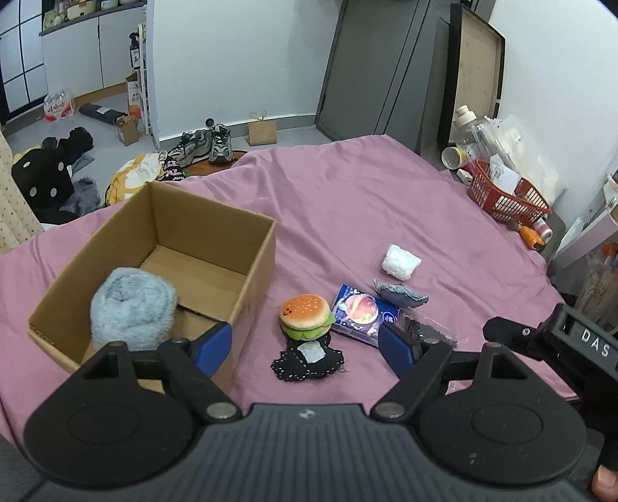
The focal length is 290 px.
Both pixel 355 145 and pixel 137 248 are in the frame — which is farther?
pixel 355 145

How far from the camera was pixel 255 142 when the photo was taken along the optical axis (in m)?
1.319

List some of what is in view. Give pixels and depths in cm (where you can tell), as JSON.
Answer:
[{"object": "toy burger", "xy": [306, 316], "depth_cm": 26.4}, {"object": "pink bedsheet", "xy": [386, 201], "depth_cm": 44.2}, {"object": "cardboard box", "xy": [154, 270]}]

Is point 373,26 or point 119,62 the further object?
point 119,62

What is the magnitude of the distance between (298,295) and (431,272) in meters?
0.187

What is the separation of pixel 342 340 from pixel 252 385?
0.104m

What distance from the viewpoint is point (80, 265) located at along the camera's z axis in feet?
0.636

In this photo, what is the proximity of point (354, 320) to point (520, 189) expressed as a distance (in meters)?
0.599

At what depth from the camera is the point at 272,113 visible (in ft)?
4.532

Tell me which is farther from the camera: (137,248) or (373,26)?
(373,26)

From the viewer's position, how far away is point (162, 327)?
0.681 feet

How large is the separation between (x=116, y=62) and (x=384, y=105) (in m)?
1.962

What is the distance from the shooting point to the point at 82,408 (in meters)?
0.047

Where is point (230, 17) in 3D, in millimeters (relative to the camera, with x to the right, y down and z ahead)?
(-312, -999, 852)

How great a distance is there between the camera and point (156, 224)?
11.86 inches

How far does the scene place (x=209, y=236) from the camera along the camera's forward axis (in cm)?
29.4

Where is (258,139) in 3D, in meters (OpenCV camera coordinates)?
(-0.232, -0.580, 1.321)

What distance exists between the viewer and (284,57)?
1146 mm
